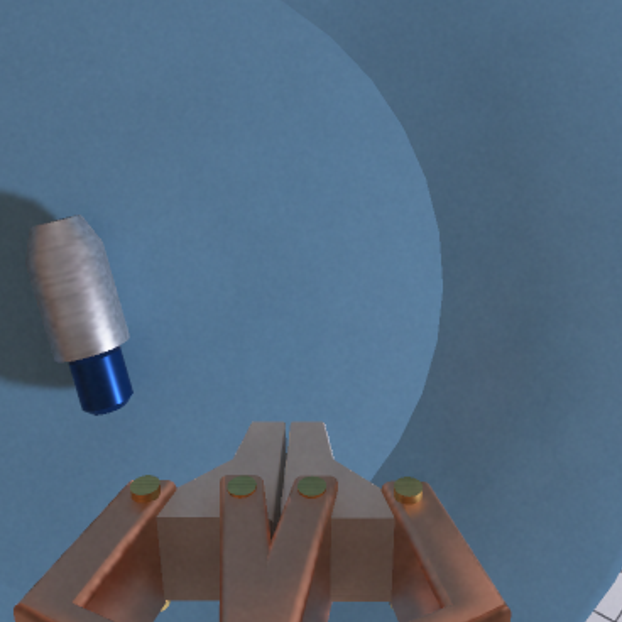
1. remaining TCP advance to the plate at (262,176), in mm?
46
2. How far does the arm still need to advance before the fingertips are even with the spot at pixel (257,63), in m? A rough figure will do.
0.05
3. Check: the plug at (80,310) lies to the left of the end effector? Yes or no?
yes
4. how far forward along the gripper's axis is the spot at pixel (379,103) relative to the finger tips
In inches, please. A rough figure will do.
2
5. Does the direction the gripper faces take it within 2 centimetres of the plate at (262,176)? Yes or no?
no
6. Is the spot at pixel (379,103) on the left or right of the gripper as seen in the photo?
right
